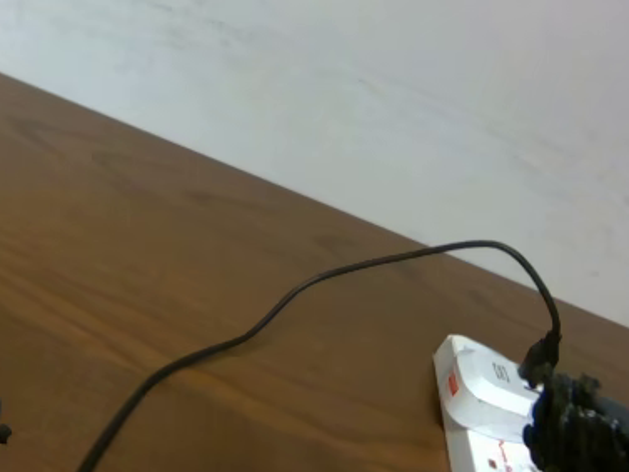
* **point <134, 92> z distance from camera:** 603 mm
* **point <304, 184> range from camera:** 630 mm
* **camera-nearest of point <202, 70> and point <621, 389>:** point <621, 389>
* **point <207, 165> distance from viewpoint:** 597 mm
